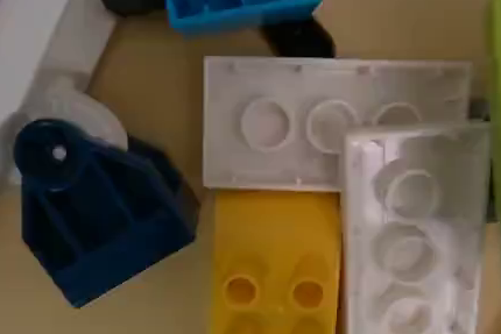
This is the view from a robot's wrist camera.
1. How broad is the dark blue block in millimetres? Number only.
32
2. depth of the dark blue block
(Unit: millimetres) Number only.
98
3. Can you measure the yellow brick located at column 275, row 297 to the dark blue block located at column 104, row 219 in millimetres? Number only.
46
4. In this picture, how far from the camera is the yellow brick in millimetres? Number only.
114
